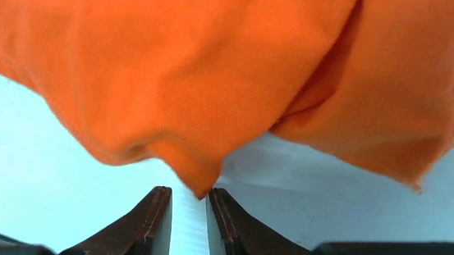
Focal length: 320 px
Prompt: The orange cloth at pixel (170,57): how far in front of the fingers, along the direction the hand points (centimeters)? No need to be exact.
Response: That'd be 1 centimeter.

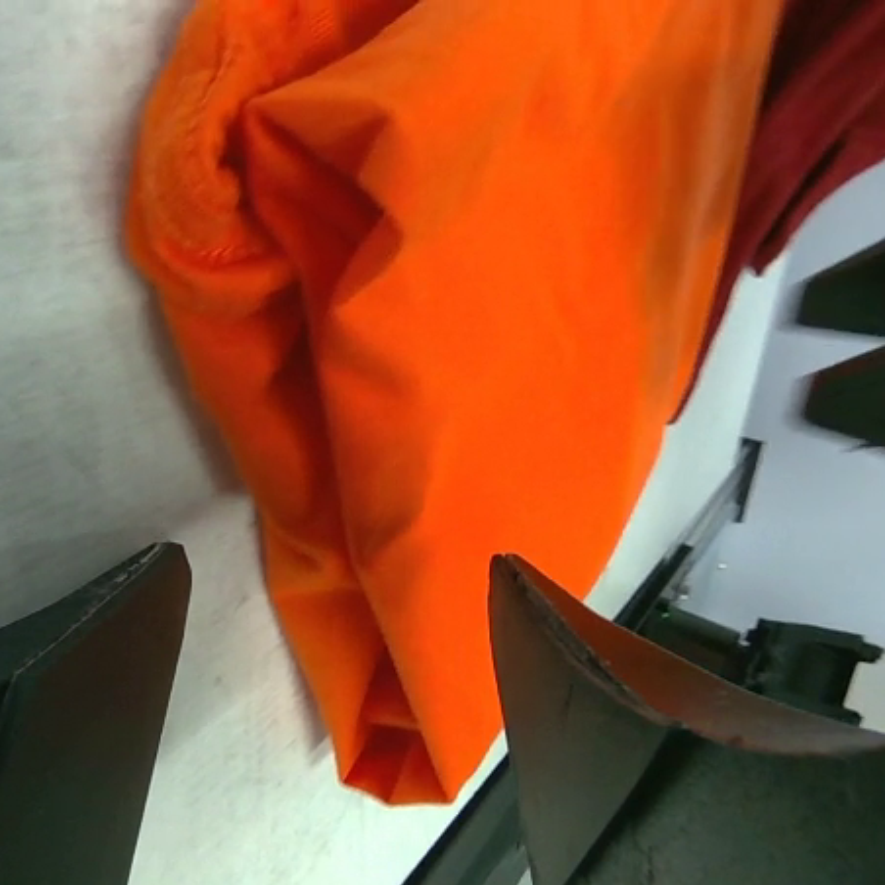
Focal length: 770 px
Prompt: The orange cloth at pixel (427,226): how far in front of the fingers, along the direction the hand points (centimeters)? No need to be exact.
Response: That'd be 3 centimeters.

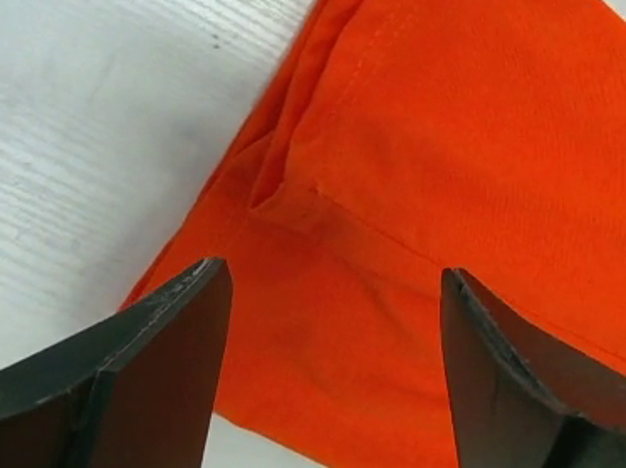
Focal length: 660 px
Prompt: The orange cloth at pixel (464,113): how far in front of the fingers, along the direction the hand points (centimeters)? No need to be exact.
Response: That'd be 10 centimeters.

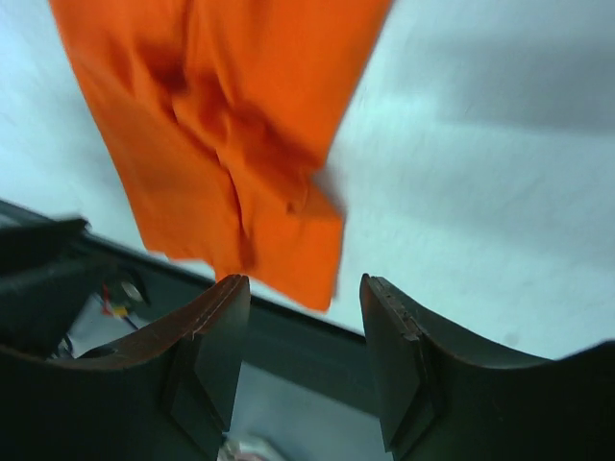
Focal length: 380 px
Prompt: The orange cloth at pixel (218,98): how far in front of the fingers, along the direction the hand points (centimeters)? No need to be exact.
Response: That'd be 14 centimeters.

